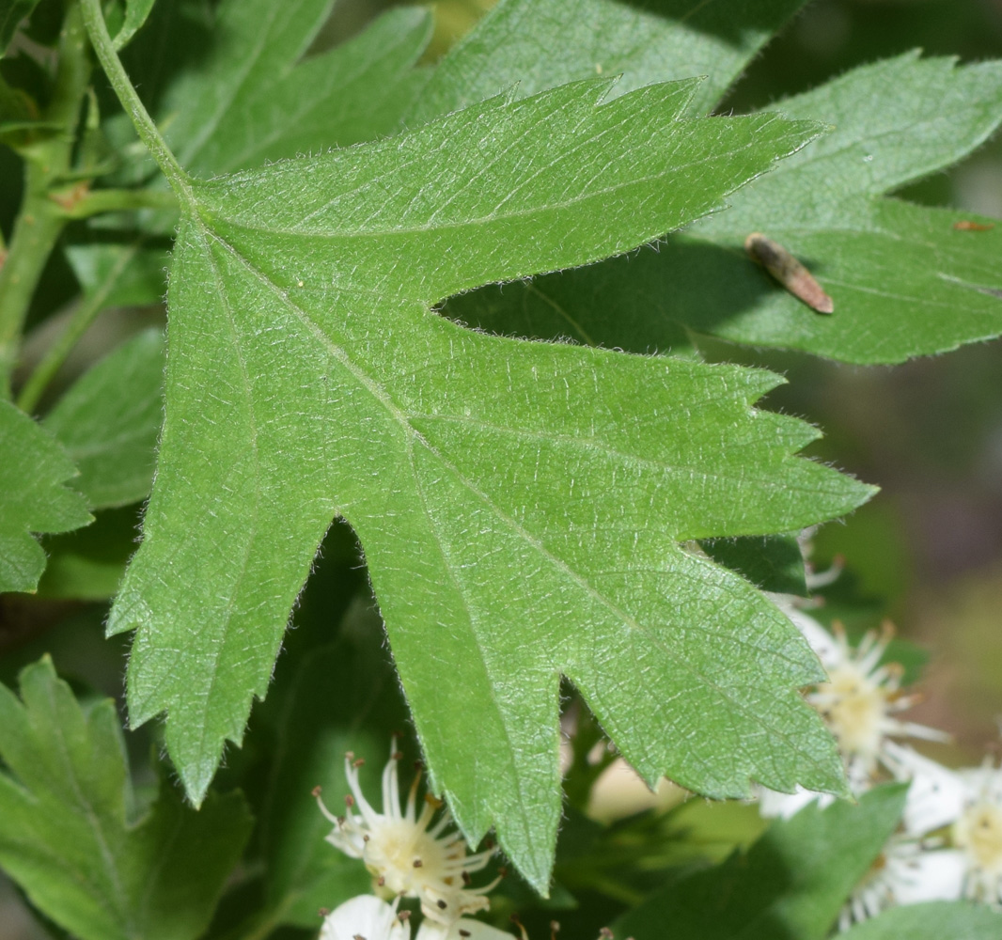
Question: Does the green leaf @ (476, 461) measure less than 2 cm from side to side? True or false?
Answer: false

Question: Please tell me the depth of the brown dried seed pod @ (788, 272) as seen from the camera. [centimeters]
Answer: 8.8 cm

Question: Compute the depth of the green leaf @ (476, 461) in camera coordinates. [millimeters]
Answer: 78 mm

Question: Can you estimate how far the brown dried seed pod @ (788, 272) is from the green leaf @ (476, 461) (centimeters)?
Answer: 2.1 cm

